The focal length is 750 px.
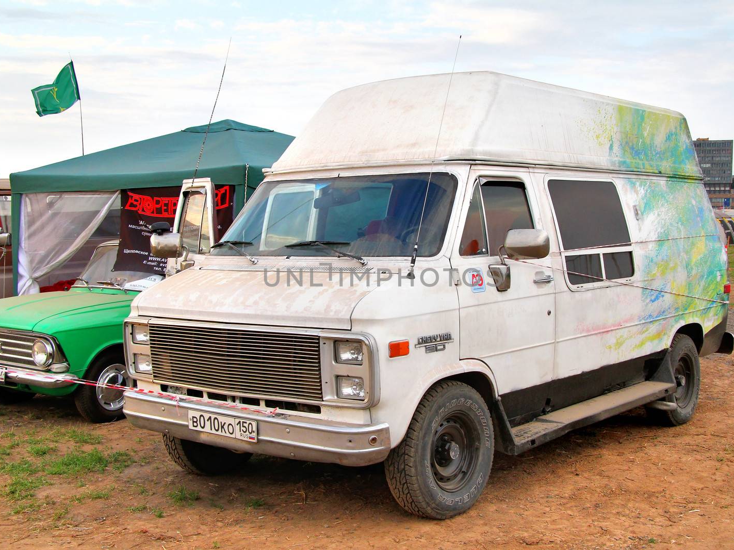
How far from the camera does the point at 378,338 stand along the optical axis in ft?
13.7

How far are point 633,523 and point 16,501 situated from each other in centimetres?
415

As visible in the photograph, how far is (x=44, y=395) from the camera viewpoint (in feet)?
27.4

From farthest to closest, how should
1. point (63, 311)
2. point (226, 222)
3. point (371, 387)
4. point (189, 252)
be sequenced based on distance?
1. point (226, 222)
2. point (63, 311)
3. point (189, 252)
4. point (371, 387)

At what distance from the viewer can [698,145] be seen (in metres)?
60.8

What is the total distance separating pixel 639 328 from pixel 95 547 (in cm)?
461

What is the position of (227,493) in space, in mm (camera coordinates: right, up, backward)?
(-1000, -1566, -5414)

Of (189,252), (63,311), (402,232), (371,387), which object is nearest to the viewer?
(371,387)

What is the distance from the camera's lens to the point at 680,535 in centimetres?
453

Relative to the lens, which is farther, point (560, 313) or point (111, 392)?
point (111, 392)

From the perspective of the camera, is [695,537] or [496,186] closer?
[695,537]

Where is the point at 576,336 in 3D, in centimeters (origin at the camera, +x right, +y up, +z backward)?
(161, -48, -577)

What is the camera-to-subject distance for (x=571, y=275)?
5.77m

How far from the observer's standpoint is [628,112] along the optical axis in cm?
688

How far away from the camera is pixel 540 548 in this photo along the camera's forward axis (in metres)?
4.33

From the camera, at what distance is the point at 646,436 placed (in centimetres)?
685

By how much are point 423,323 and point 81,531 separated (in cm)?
249

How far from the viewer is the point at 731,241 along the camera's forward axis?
36.2 m

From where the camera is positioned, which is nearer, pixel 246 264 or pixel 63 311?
pixel 246 264

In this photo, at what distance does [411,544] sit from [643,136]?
4.53m

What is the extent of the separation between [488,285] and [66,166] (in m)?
8.06

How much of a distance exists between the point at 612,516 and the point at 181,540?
107 inches

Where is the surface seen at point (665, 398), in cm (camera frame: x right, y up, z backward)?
(278, -115, -695)
